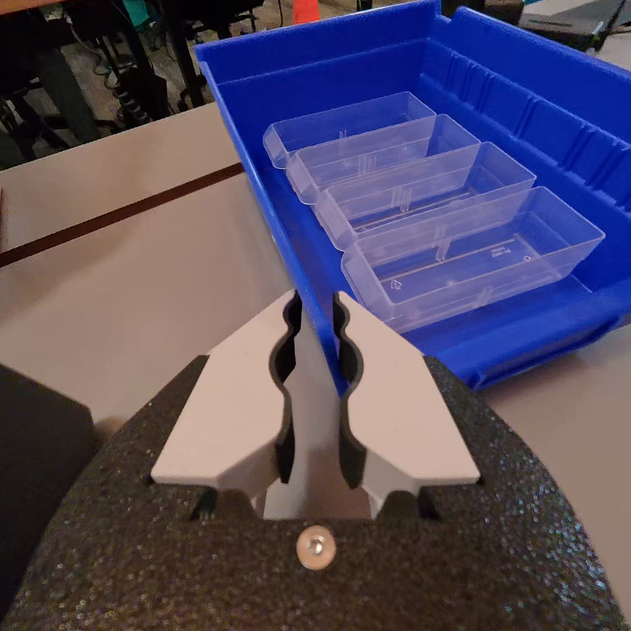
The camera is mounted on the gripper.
Query: depth from camera for the spot at pixel (127, 193)
Measure in mm. Leave out the unit.
Result: 331
Query: What's the camera's distance to the spot at pixel (586, 194)? Measure in mm. Leave out the unit.
Result: 204
Query: Tell me the distance between the camera and the spot at pixel (349, 29). Measure in mm. Leave out the unit.
Result: 274
Query: Tell me how far it is between the spot at pixel (586, 194) and the spot at pixel (491, 112). Measure in mm. Leave out the unit.
Result: 103
Query: Can you see whether the spot at pixel (98, 94) or the spot at pixel (277, 41) is farther from the camera?
Result: spot at pixel (98, 94)
Query: How far does the camera sit from the spot at pixel (491, 112)? Measure in mm. Leave out the unit.
Result: 256
Query: If I'm looking through this camera, how far away is the spot at pixel (371, 486)? Measure in mm. Leave out the unit.
Result: 70
